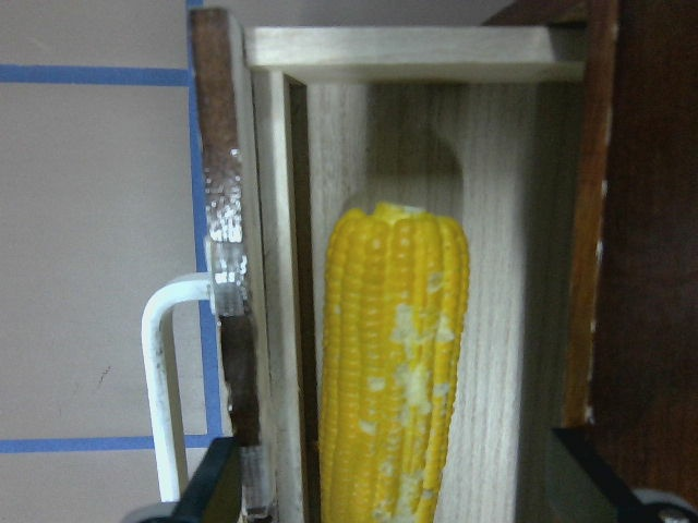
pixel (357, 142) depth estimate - 17.8 centimetres
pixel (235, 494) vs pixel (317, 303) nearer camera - pixel (235, 494)
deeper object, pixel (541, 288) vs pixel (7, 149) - pixel (7, 149)
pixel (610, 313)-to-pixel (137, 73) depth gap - 17.4 centimetres
